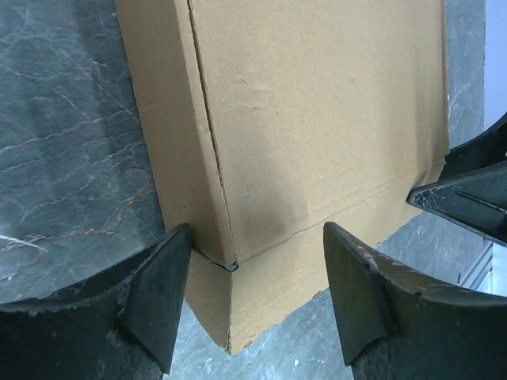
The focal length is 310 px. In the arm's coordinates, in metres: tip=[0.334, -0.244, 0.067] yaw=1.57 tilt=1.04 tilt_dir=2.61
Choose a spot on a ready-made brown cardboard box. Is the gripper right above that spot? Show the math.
Ready-made brown cardboard box: pixel (293, 114)
Spot straight below the gripper: (253, 229)
Offset right in the image ≈ 0.020 m
Offset up in the image ≈ 0.056 m
Image right, in the arm's axes = (cos(yaw), sin(yaw)) = (cos(1.57), sin(1.57)) = (0.001, 1.000)
Image up, in the arm's axes = (-sin(yaw), cos(yaw)) = (-1.000, 0.001)
Move = offset right × image right + offset up × image up = 0.020 × (0.001, 1.000) + 0.056 × (-1.000, 0.001) = (-0.056, 0.020) m
Goal = tip + move = (0.334, -0.244) + (-0.056, 0.020) = (0.278, -0.224) m
Length of the move = √((-0.056)² + 0.020²) = 0.059 m
Lined up (within 0.02 m)? 0.059 ≥ 0.02, so no
